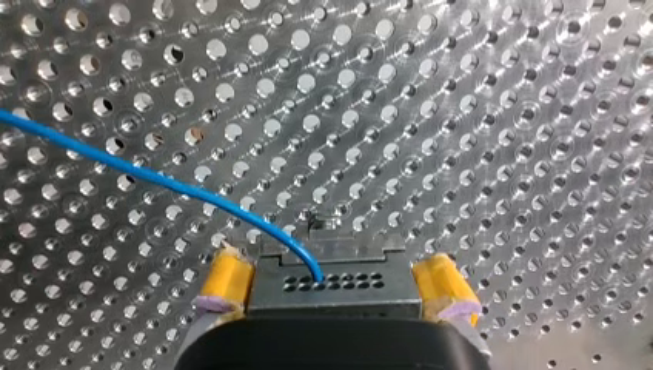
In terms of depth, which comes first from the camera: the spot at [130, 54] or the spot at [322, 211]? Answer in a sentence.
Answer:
Measured from the camera, the closer of the spot at [130, 54] and the spot at [322, 211] is the spot at [130, 54].
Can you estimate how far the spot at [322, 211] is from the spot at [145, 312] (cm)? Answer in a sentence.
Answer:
The estimated distance from the spot at [322, 211] to the spot at [145, 312] is 12.3 cm.
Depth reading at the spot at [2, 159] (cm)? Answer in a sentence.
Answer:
From where the picture was taken, the spot at [2, 159] is about 23.8 cm away.
